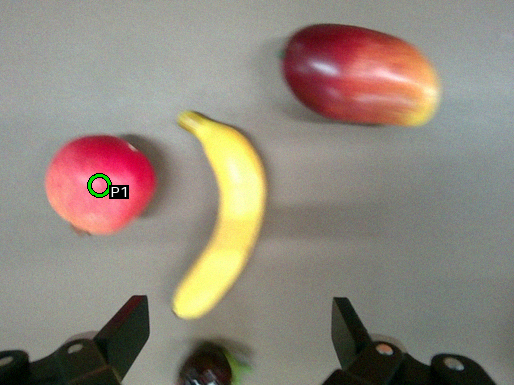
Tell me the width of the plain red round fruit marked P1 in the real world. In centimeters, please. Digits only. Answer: 7.5
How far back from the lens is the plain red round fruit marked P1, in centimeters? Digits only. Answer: 22.4
